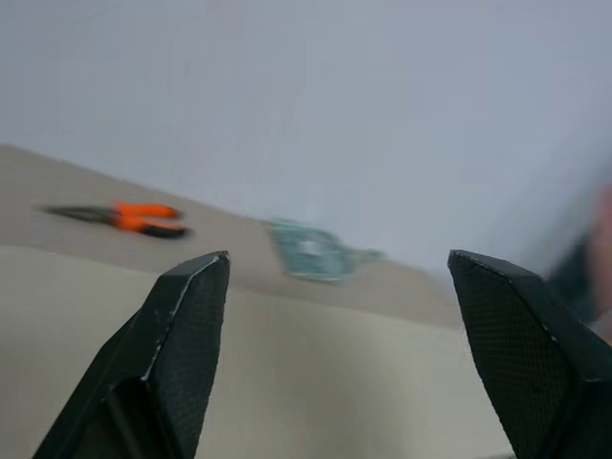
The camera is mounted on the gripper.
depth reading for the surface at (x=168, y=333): 6 centimeters
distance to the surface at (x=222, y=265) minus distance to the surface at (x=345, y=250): -64 centimeters
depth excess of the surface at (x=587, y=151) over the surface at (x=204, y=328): 71 centimeters
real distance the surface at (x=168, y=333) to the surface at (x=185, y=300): 1 centimeter
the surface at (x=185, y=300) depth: 7 centimeters
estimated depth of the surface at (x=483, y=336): 9 centimeters
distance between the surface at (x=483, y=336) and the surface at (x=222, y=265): 6 centimeters
